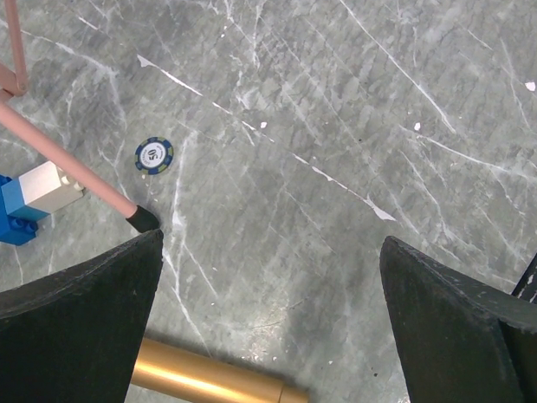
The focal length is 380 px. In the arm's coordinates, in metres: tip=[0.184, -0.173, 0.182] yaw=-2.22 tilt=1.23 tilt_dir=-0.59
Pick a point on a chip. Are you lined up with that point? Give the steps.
Chip: pixel (155, 152)
Spot straight below the gripper: (310, 287)
Gap right in the image ≈ -0.153 m
Gap up in the image ≈ 0.131 m
Image right, in the arm's axes = (cos(yaw), sin(yaw)) = (cos(-2.22), sin(-2.22)) = (-0.605, -0.797)
Image up, in the arm's axes = (-sin(yaw), cos(yaw)) = (0.797, -0.605)
Move = gap right · image right + gap up · image up = -0.153 · (-0.605, -0.797) + 0.131 · (0.797, -0.605) = (0.197, 0.043) m
New position = tip + move = (0.184, -0.173) + (0.197, 0.043) = (0.381, -0.130) m
Distance to move = √(0.197² + 0.043²) = 0.202 m
Lined up (within 0.02 m)? 0.202 ≥ 0.02, so no
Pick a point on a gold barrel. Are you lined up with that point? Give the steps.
Gold barrel: pixel (177, 373)
Spot straight below the gripper: (310, 287)
Gap right in the image ≈ -0.097 m
Gap up in the image ≈ -0.065 m
Image right, in the arm's axes = (cos(yaw), sin(yaw)) = (cos(-2.22), sin(-2.22)) = (-0.605, -0.797)
Image up, in the arm's axes = (-sin(yaw), cos(yaw)) = (0.797, -0.605)
Move = gap right · image right + gap up · image up = -0.097 · (-0.605, -0.797) + (-0.065) · (0.797, -0.605) = (0.007, 0.117) m
New position = tip + move = (0.184, -0.173) + (0.007, 0.117) = (0.191, -0.056) m
Distance to move = √(0.007² + 0.117²) = 0.117 m
Lined up (within 0.02 m)? 0.117 ≥ 0.02, so no
